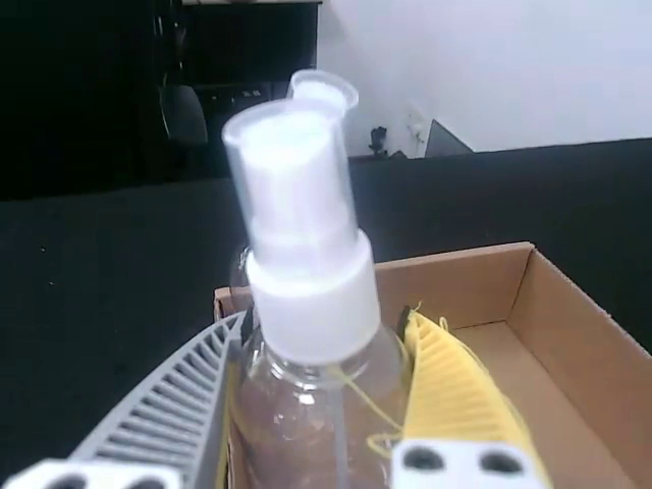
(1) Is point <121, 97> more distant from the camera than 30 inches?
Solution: No
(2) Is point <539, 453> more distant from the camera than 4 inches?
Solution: Yes
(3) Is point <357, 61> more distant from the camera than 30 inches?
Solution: Yes
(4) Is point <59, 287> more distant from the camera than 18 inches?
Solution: No
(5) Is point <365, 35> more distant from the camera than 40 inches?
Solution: Yes
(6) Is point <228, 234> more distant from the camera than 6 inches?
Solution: Yes
